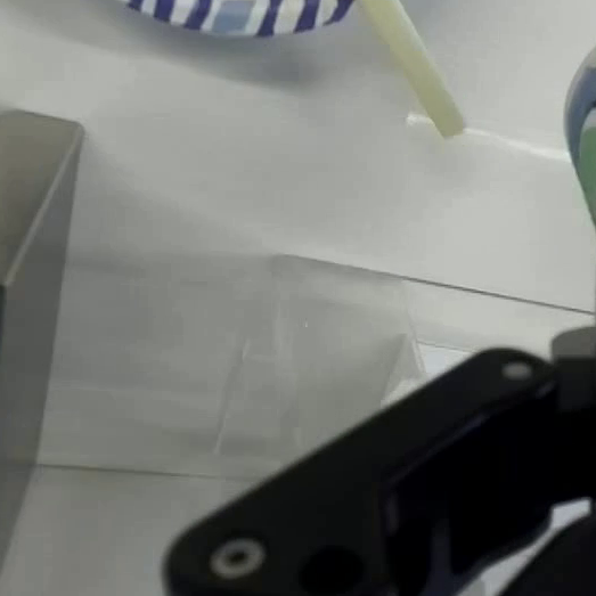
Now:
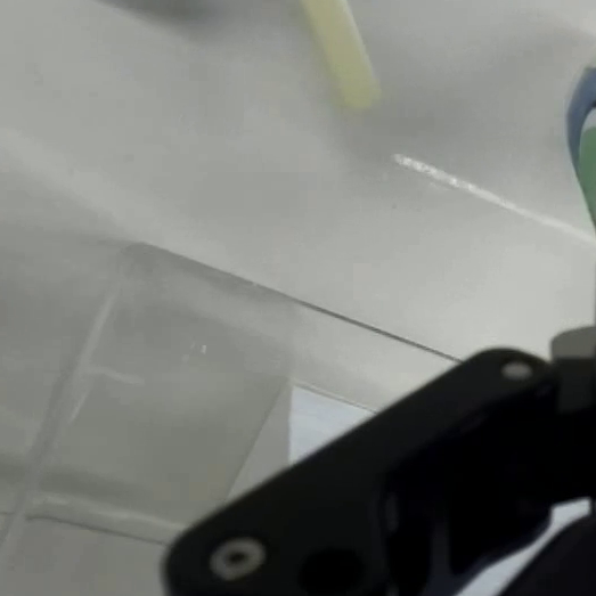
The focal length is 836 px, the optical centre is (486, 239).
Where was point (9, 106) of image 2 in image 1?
[173, 170]
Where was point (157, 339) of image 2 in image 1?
[302, 325]
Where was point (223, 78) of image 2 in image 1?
[329, 120]
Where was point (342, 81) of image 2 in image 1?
[438, 121]
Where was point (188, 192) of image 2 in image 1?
[312, 210]
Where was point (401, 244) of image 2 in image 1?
[478, 221]
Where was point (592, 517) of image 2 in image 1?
on the gripper
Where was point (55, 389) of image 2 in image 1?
[229, 375]
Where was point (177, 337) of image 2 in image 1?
[316, 321]
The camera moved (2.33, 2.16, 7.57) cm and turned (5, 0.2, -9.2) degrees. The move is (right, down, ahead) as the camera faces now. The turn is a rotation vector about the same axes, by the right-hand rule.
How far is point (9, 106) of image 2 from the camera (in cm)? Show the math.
Same point in image 1: (173, 170)
Lens distortion: small
Corrected for the turn = (173, 170) rotated by (-5, -0.2, 9.2) degrees = (181, 194)
Parallax in x = 181 - 9 = 172 px
Pixels from centre = 181 - 486 = -305 px
Depth = (focal length · move right - pixels from centre · move ahead) / parallax = (836 · 2.33 - (-305) · 7.57) / 172 = (1947.88 - (-2308.85)) / 172 = 4256.73 / 172 = 24.7 cm
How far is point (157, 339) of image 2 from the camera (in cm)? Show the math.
Same point in image 1: (302, 325)
Lens distortion: small
Corrected for the turn = (302, 325) rotated by (-5, -0.2, 9.2) degrees = (279, 368)
Parallax in x = 279 - 157 = 122 px
Pixels from centre = 279 - 486 = -207 px
Depth = (focal length · move right - pixels from centre · move ahead) / parallax = (836 · 2.33 - (-207) · 7.57) / 122 = (1947.88 - (-1566.99)) / 122 = 3514.87 / 122 = 28.8 cm
